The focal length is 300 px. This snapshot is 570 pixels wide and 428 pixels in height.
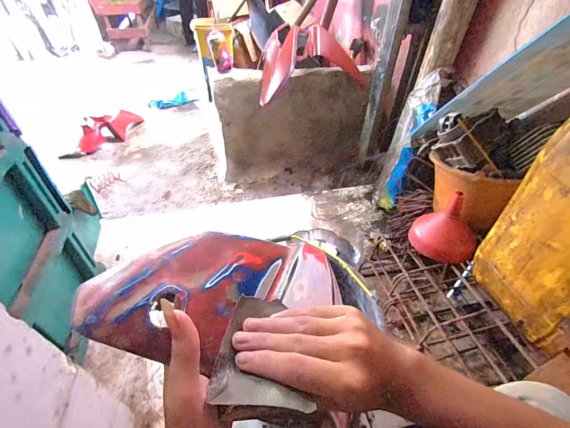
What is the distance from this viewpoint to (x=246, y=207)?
4.031 ft

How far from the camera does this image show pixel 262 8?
1.33 metres

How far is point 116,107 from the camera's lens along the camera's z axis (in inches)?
75.83

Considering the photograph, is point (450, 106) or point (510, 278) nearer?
point (510, 278)

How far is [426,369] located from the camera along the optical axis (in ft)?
0.92

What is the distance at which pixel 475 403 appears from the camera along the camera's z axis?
0.899 ft

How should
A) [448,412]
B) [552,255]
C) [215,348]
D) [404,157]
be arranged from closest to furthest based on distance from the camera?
[215,348], [448,412], [552,255], [404,157]

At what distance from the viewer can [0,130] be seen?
551 millimetres

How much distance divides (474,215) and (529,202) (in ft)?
0.55

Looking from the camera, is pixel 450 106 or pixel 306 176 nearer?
pixel 450 106

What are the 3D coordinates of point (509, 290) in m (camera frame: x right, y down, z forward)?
(0.419, 0.143, 0.561)

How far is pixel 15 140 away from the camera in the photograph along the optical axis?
1.920ft

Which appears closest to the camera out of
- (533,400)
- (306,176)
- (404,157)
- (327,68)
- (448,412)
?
(448,412)

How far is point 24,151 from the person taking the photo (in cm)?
61.0

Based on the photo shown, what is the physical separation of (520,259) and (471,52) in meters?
0.70

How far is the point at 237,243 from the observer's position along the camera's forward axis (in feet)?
0.95

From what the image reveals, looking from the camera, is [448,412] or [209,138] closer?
[448,412]

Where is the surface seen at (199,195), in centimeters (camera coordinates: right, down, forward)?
(-37.7, -8.0, 132.6)

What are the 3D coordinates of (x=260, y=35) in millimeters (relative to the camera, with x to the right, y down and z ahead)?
(-110, -812, 1370)

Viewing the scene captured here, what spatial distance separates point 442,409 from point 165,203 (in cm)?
122.8

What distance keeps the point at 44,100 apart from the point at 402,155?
2202mm

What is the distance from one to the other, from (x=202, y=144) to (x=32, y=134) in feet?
2.76

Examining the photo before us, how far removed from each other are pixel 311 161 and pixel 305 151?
0.179 ft
